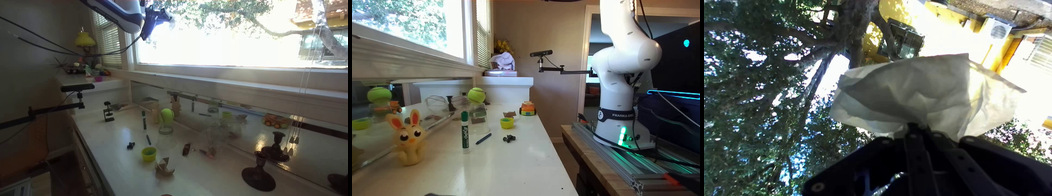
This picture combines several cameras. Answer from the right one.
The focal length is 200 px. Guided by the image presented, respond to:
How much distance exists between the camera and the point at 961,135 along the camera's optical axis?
13.7cm

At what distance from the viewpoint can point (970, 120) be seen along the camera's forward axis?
0.14 m

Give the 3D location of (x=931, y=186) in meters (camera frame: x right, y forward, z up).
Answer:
(0.020, 0.078, -0.034)

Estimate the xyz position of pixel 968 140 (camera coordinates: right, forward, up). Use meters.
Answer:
(0.052, 0.117, -0.024)

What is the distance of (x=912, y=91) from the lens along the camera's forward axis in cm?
13.4

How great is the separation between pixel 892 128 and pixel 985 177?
7.7 cm

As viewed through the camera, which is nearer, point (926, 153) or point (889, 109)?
point (926, 153)

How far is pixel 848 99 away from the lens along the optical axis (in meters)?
0.15

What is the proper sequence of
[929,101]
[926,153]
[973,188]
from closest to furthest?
[973,188] → [926,153] → [929,101]

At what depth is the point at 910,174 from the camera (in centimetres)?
8.4

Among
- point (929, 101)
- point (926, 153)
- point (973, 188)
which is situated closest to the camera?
point (973, 188)

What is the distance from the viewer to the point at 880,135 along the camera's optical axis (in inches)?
5.98

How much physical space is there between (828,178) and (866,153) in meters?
0.03

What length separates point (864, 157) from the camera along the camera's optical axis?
105 millimetres

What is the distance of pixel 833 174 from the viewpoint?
0.09 meters

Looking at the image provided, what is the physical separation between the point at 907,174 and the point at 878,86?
67mm

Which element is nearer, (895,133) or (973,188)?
(973,188)

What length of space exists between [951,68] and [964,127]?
4.1cm

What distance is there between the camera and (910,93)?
0.440ft

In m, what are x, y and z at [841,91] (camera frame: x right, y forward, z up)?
(-0.028, 0.147, 0.006)

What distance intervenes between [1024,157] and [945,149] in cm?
3.8

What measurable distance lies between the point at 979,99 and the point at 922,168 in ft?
0.25

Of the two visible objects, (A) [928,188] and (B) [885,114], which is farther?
(B) [885,114]
